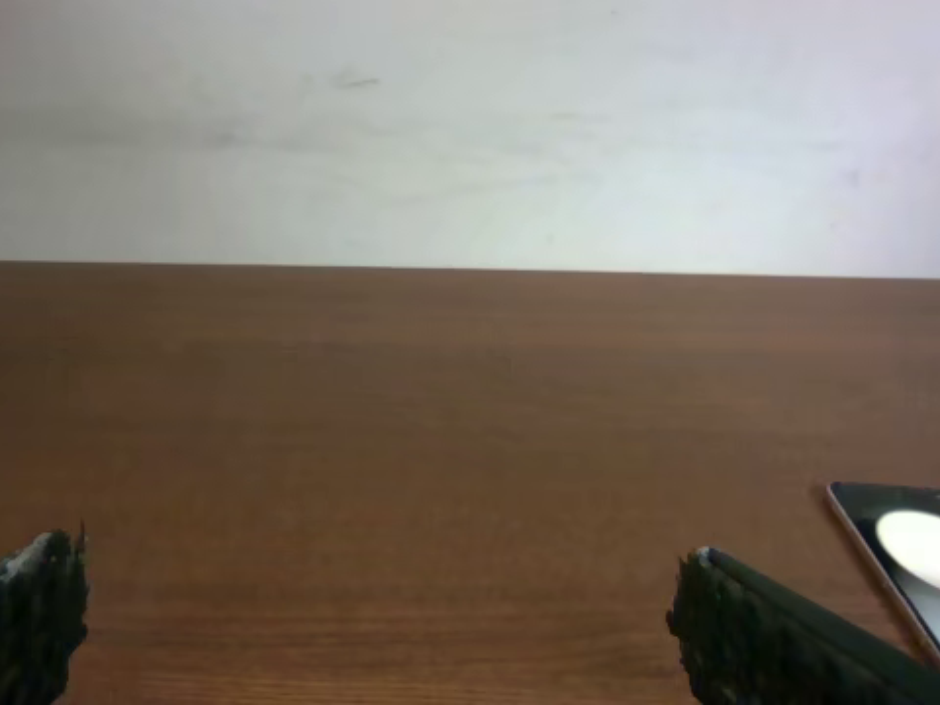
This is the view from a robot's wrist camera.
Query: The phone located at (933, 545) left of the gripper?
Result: No
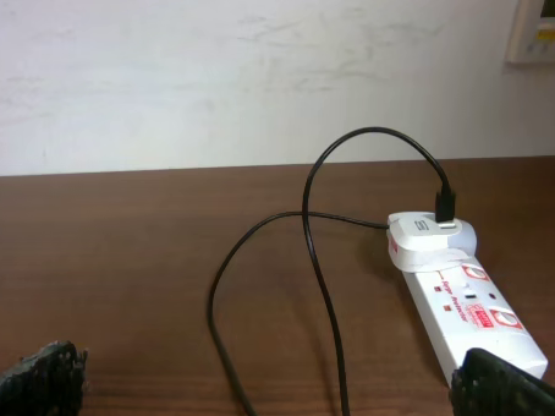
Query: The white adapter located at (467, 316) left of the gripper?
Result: No
